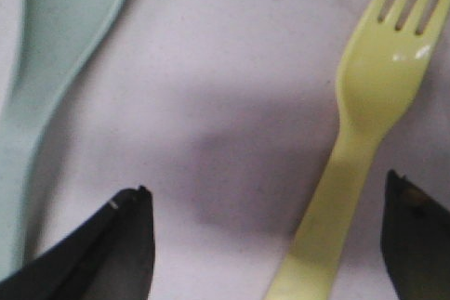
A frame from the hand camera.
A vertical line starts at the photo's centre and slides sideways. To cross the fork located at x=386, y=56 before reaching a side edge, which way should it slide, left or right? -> right
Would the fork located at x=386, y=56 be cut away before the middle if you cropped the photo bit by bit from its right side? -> yes
